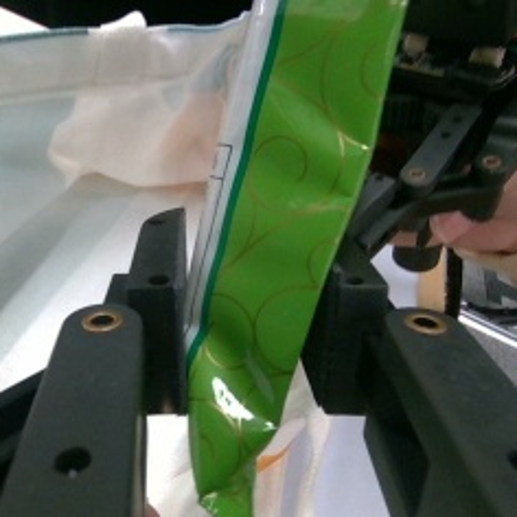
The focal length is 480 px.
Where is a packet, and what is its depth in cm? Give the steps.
Location: (301, 125)
Opposite edges: (199, 236), (330, 265)
Span in the image = sqrt((330 - 199)^2 + (265 - 236)^2) = 134 px
Actual span: about 2.4 cm
Depth = focal length * actual span / span in the image = 480 * 2.4 / 134 = 8.6 cm
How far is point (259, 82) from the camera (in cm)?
8.5
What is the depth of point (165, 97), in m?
0.271
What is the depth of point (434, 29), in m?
0.184
